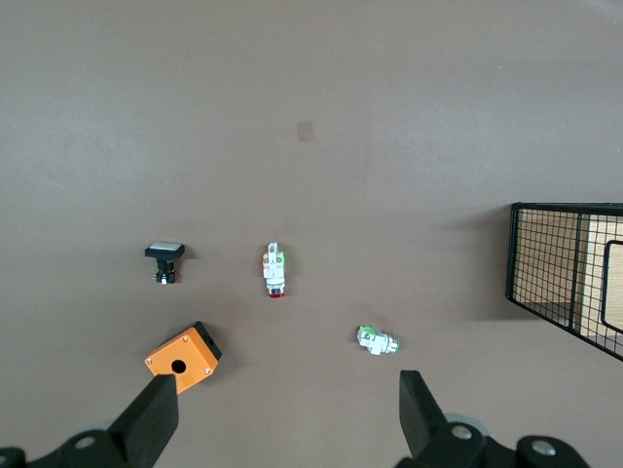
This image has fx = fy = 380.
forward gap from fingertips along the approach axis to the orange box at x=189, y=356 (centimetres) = 37.3
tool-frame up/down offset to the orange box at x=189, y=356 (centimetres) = 14.3 down
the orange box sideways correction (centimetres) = 17.3 left
